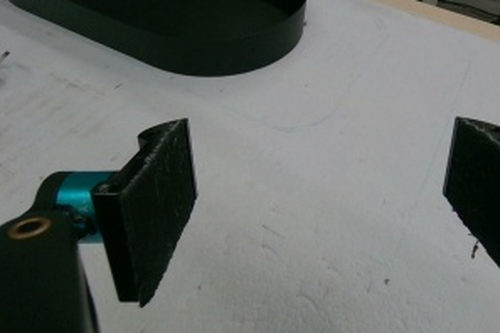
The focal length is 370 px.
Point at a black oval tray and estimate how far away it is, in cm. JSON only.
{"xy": [202, 17], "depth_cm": 31.5}
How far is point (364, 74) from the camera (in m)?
0.28
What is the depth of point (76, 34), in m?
0.29
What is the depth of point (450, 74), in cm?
28.4
